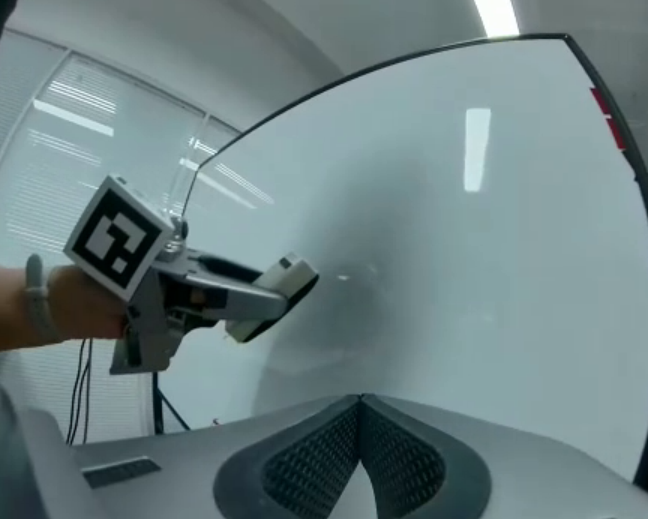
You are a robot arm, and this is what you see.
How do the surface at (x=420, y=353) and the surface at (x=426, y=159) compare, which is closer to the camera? the surface at (x=420, y=353)
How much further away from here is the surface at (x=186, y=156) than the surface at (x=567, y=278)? 1.244 m
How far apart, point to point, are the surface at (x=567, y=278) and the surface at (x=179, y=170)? 1.802 m
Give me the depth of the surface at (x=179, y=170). 1.366 m
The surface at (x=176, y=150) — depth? 1.339 m
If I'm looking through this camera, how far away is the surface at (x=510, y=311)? 0.174 m
